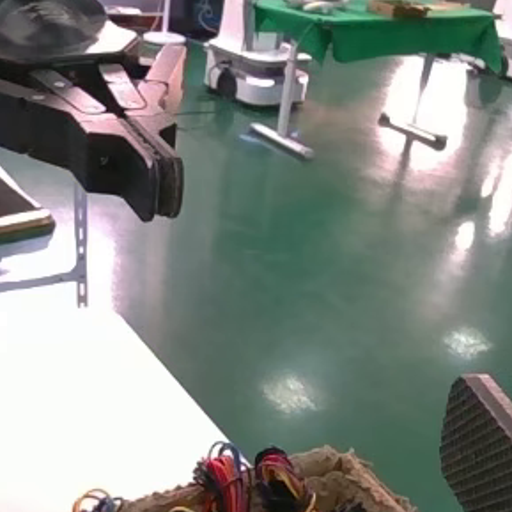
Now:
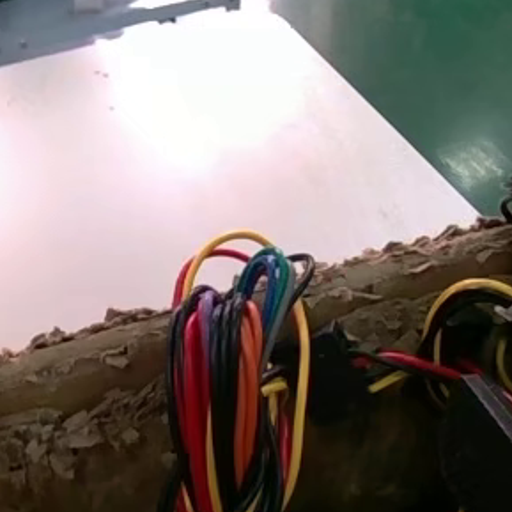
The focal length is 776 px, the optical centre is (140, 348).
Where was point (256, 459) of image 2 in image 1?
out of view
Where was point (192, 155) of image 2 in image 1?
[56, 413]
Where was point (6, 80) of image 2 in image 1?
out of view
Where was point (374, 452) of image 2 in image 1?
out of view
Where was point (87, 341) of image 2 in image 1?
out of view
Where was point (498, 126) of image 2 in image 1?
[289, 377]
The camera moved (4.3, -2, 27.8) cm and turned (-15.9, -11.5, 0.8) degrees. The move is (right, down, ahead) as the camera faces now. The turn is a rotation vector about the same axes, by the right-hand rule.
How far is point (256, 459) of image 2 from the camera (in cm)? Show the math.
In image 1: out of view, so can't triangulate
Depth ≈ 14.3 cm
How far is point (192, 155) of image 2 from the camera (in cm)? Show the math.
In image 1: (56, 413)
Lens distortion: small
Corrected for the turn = (56, 413) rotated by (15.9, 11.5, -0.8) degrees = (213, 195)
Parallax in y = 195 - 155 = 40 px
Pixels from centre = 195 - 348 = -153 px
Depth = (focal length · move down - pixels from centre · move ahead) / parallax = (776 · (-2) - (-153) · 27.8) / 40 = (-1552 - (-4253.4)) / 40 = 2701.4 / 40 = 67.5 cm
